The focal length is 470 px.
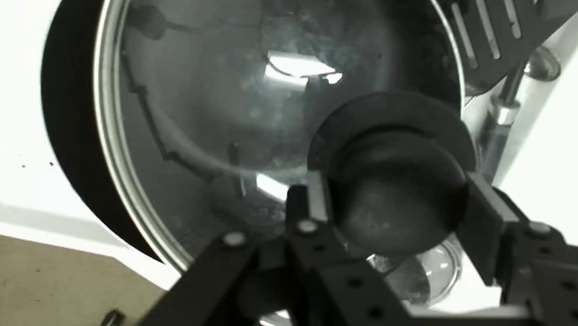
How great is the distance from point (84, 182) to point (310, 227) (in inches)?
9.46

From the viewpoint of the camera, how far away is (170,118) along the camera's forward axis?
0.230 metres

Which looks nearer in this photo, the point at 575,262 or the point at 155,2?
the point at 575,262

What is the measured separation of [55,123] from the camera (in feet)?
0.968

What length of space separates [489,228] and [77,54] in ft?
0.781

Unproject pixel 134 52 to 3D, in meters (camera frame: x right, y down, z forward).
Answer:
(-0.069, -0.049, 0.212)

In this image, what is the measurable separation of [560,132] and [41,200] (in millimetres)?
489

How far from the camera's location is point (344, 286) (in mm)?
96

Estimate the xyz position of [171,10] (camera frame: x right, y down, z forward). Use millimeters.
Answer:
(-51, -66, 206)

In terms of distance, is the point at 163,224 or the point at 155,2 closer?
the point at 155,2

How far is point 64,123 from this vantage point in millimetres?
296

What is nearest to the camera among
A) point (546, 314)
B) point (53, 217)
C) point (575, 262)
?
point (546, 314)

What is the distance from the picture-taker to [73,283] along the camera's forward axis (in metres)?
1.667

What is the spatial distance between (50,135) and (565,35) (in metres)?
0.383

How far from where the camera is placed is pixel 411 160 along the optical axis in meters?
0.150

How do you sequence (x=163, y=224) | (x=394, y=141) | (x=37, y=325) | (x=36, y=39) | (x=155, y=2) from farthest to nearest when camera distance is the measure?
(x=37, y=325)
(x=36, y=39)
(x=163, y=224)
(x=155, y=2)
(x=394, y=141)

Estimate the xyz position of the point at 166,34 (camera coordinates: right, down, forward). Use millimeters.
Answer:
(-55, -57, 211)

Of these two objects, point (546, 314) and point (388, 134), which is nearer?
point (546, 314)

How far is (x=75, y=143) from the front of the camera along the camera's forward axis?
0.306 meters

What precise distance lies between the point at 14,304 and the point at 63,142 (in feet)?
5.647

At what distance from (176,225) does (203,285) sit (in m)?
0.146

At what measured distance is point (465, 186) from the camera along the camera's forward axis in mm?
157

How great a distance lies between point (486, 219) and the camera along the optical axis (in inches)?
5.54
